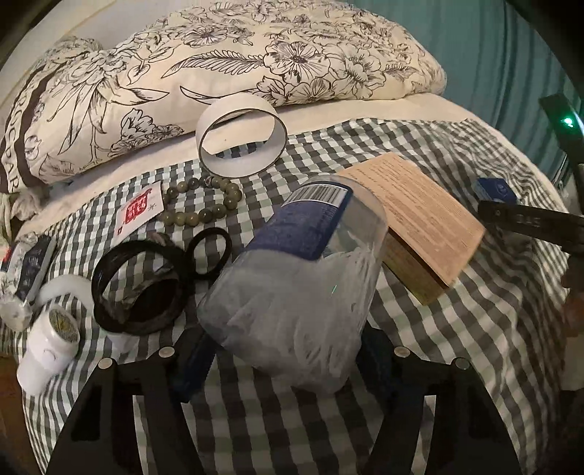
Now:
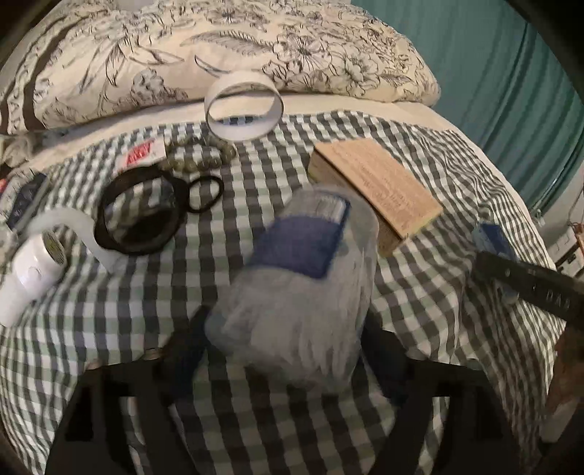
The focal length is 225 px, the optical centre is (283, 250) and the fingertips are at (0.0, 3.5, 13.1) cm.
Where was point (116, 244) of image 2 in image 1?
[121, 326]
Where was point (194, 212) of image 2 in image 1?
[202, 278]
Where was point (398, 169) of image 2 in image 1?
[430, 187]
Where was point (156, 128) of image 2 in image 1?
[153, 173]
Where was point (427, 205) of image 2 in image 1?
[470, 231]
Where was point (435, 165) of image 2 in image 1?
[464, 169]
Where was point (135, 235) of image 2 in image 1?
[141, 311]
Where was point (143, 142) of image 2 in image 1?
[140, 193]
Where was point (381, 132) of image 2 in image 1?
[402, 138]
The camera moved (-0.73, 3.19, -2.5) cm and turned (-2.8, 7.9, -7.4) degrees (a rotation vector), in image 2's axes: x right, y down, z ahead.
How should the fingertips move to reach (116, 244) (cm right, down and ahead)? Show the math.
In image 1: (121, 326)
Lens distortion: too large to triangulate
Depth by eye: about 11.8 cm
Right of the camera: about -11.0 cm
Down from the camera: about -0.4 cm
From the fingertips = (right, down, depth) - fingertips = (-11.0, -0.4, 11.8) - (0.0, 3.5, 13.1) = (-11.0, -3.9, -1.3) cm
Would closing now pinch that exact spot? no
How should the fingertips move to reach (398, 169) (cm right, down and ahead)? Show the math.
In image 1: (430, 187)
Lens distortion: too large to triangulate
Depth by eye: about 16.9 cm
Right of the camera: about 10.0 cm
Down from the camera: about -7.0 cm
From the fingertips = (right, down, depth) - fingertips = (10.0, -7.0, 16.9) - (0.0, 3.5, 13.1) = (10.0, -10.5, 3.8) cm
Would closing now pinch that exact spot? no
